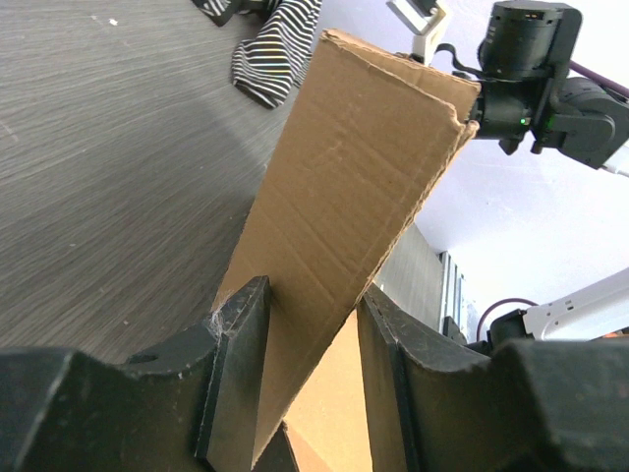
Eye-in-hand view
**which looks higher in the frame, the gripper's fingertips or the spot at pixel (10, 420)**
The gripper's fingertips

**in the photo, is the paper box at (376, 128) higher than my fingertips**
Yes

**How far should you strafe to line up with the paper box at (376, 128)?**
Right: 2 cm

